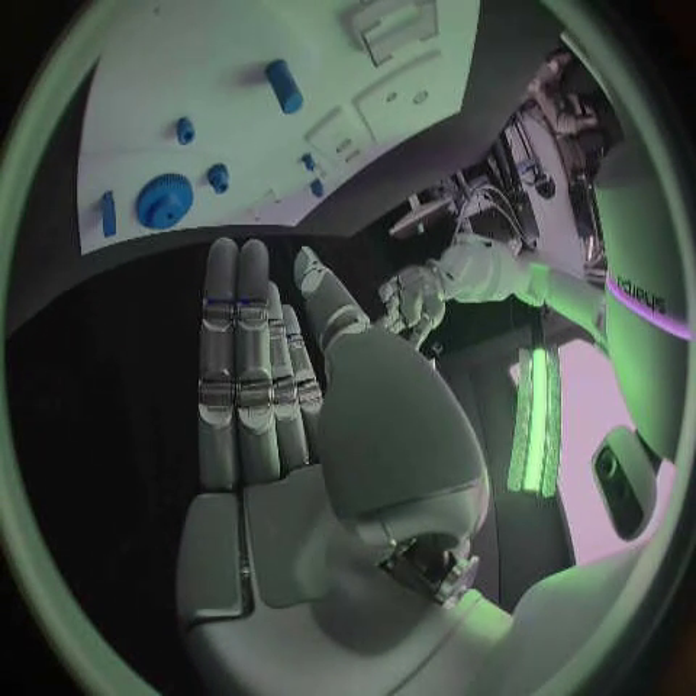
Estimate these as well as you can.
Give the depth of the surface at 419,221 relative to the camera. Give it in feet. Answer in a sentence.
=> Looking through the camera, the surface at 419,221 is about 5.0 feet away.
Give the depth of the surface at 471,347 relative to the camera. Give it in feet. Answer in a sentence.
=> Looking through the camera, the surface at 471,347 is about 8.3 feet away.
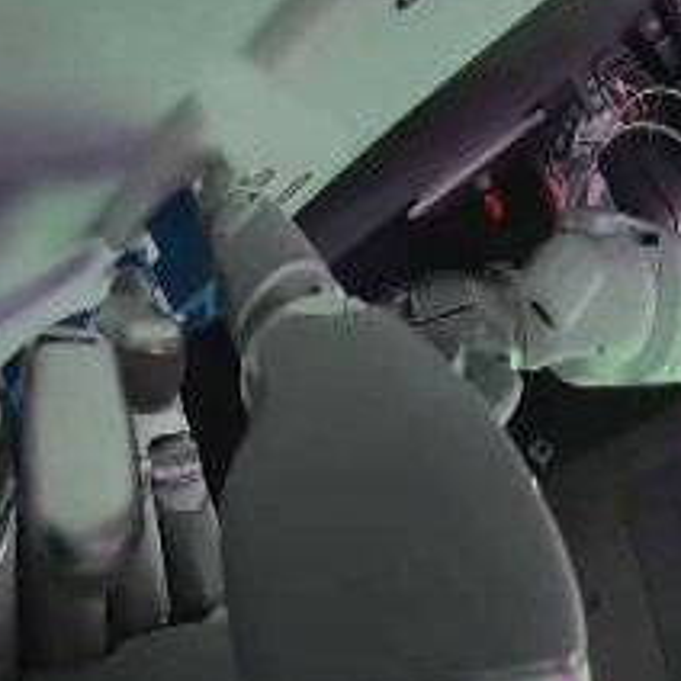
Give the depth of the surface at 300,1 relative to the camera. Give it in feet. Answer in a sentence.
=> Looking through the camera, the surface at 300,1 is about 0.3 feet away.
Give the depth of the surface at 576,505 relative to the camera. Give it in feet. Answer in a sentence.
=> Looking through the camera, the surface at 576,505 is about 7.9 feet away.
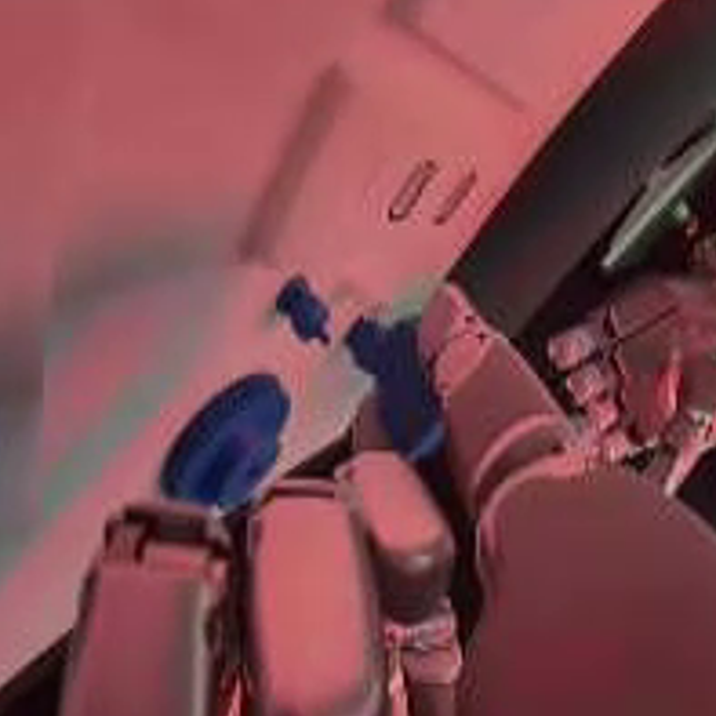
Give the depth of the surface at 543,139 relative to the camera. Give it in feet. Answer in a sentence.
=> Looking through the camera, the surface at 543,139 is about 0.8 feet away.
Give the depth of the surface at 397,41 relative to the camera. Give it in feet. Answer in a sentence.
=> Looking through the camera, the surface at 397,41 is about 0.4 feet away.
